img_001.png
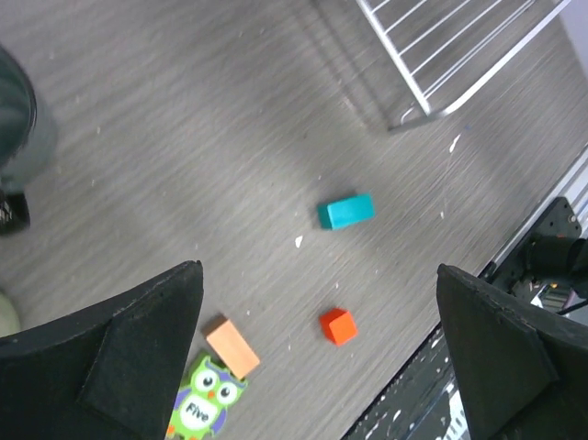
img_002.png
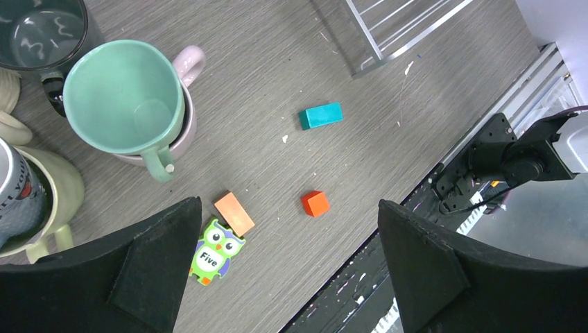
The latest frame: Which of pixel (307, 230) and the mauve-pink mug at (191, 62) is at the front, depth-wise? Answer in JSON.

{"result": "mauve-pink mug at (191, 62)"}

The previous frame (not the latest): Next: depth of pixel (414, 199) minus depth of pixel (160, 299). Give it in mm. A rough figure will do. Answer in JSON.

{"result_mm": 331}

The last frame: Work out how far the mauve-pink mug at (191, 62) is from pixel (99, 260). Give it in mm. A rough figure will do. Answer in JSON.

{"result_mm": 247}

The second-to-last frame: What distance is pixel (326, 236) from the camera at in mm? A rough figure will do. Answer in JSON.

{"result_mm": 404}

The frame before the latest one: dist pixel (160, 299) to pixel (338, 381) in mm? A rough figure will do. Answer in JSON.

{"result_mm": 340}

